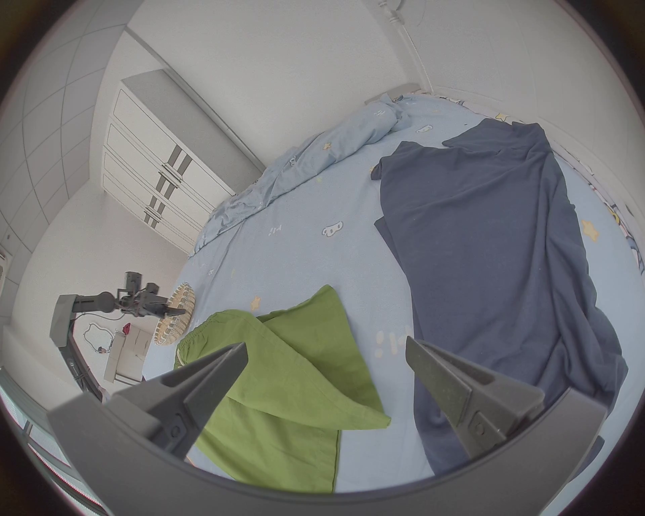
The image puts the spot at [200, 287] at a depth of 67cm.
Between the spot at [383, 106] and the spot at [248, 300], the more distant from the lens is the spot at [383, 106].
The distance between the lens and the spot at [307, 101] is 112cm.
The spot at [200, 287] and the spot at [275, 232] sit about 47cm from each other.
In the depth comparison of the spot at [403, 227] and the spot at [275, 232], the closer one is the spot at [403, 227].
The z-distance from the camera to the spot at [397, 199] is 29cm.
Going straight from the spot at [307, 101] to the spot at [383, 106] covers 100cm.
